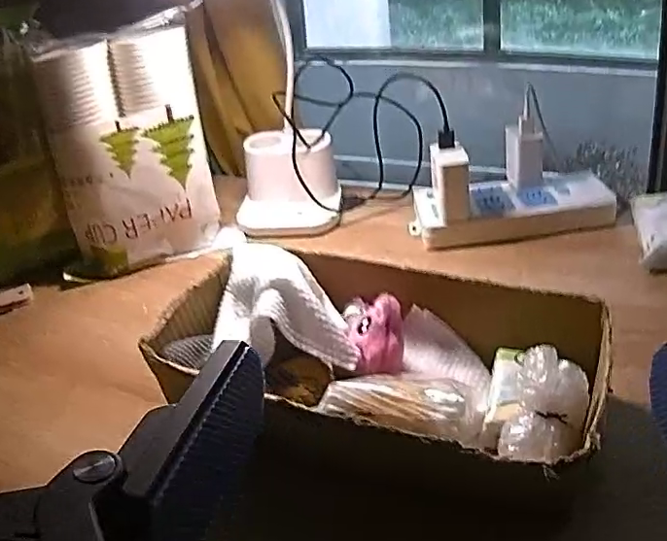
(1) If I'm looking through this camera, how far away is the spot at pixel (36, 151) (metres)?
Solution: 0.515
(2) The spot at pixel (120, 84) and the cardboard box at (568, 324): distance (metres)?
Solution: 0.414
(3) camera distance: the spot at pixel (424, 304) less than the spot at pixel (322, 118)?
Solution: Yes
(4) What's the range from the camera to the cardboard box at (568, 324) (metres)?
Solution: 0.349
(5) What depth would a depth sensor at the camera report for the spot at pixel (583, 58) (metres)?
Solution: 0.623
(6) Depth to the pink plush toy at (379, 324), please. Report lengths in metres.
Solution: 0.363
